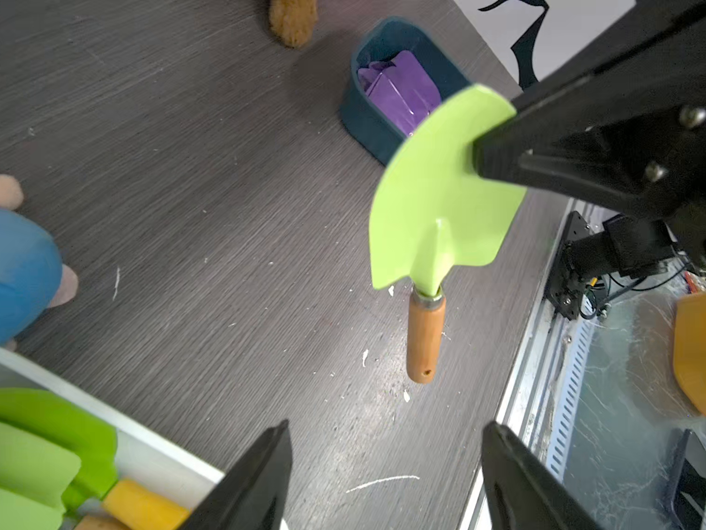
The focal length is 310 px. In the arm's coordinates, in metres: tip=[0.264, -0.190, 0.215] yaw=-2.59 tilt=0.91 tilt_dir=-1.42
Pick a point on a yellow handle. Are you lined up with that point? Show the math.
Yellow handle: at (144, 510)
Spot straight below the gripper: (273, 408)
Offset right in the image ≈ -0.074 m
Offset up in the image ≈ -0.048 m
Image right, in the arm's axes = (cos(yaw), sin(yaw)) = (cos(-2.59), sin(-2.59)) = (-0.852, -0.524)
Image up, in the arm's axes = (-sin(yaw), cos(yaw)) = (0.524, -0.852)
Move = offset right * image right + offset up * image up = -0.074 * (-0.852, -0.524) + (-0.048) * (0.524, -0.852) = (0.038, 0.080) m
Goal = tip + move = (0.264, -0.190) + (0.038, 0.080) = (0.302, -0.110) m
Length of the move = sqrt(0.038^2 + 0.080^2) = 0.089 m
Lined up (within 0.02 m)? 0.089 >= 0.02, so no
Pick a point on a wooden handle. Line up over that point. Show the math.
Wooden handle: at (426, 309)
Spot straight below the gripper: (273, 408)
Offset right in the image ≈ 0.049 m
Offset up in the image ≈ 0.052 m
Image right, in the arm's axes = (cos(yaw), sin(yaw)) = (cos(-2.59), sin(-2.59)) = (-0.852, -0.524)
Image up, in the arm's axes = (-sin(yaw), cos(yaw)) = (0.524, -0.852)
Move = offset right * image right + offset up * image up = 0.049 * (-0.852, -0.524) + 0.052 * (0.524, -0.852) = (-0.014, -0.070) m
Goal = tip + move = (0.264, -0.190) + (-0.014, -0.070) = (0.250, -0.260) m
Length of the move = sqrt((-0.014)^2 + (-0.070)^2) = 0.071 m
Lined up already (within 0.02 m)? 0.071 >= 0.02, so no
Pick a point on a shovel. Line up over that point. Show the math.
Shovel: at (442, 214)
Spot straight below the gripper: (273, 408)
Offset right in the image ≈ 0.028 m
Offset up in the image ≈ 0.080 m
Image right, in the arm's axes = (cos(yaw), sin(yaw)) = (cos(-2.59), sin(-2.59)) = (-0.852, -0.524)
Image up, in the arm's axes = (-sin(yaw), cos(yaw)) = (0.524, -0.852)
Move = offset right * image right + offset up * image up = 0.028 * (-0.852, -0.524) + 0.080 * (0.524, -0.852) = (0.018, -0.083) m
Goal = tip + move = (0.264, -0.190) + (0.018, -0.083) = (0.282, -0.273) m
Length of the move = sqrt(0.018^2 + (-0.083)^2) = 0.085 m
Lined up already (within 0.02 m)? 0.085 >= 0.02, so no
